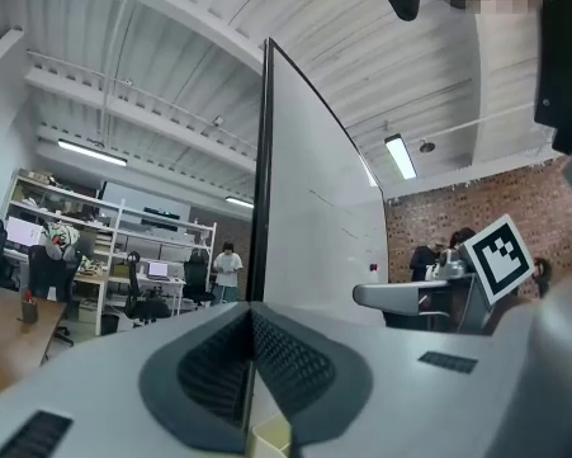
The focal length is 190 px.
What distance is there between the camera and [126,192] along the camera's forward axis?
385.6 centimetres

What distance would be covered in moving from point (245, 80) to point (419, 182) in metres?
3.741

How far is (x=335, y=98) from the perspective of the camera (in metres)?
2.017

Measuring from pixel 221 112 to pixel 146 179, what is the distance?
2.766m

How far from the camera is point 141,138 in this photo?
253.4cm

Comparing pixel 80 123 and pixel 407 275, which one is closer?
pixel 80 123

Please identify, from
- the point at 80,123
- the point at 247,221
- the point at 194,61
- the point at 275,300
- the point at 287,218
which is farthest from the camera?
the point at 247,221

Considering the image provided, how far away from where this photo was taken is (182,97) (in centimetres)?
181.5

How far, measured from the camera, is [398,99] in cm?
196.1

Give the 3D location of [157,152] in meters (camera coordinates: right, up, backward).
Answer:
(-2.504, 1.489, -3.039)

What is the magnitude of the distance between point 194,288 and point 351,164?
3.893m

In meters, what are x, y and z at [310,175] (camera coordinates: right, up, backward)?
(0.055, 0.115, -0.411)

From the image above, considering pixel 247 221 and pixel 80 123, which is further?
pixel 247 221

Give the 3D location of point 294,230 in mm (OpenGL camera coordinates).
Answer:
(16, -2, -337)

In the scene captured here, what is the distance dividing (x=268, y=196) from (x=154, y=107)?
284.1cm

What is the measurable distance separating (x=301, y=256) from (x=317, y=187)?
0.176 meters

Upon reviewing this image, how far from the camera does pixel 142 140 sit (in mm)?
2574

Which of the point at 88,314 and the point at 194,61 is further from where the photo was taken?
the point at 88,314

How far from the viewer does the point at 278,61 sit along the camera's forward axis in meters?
0.377

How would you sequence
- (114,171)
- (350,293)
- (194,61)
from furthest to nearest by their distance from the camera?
(114,171), (194,61), (350,293)

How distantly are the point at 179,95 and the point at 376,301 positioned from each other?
272.0 centimetres

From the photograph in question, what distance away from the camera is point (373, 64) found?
1.523 m

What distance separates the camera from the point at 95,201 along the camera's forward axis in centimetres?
240.4
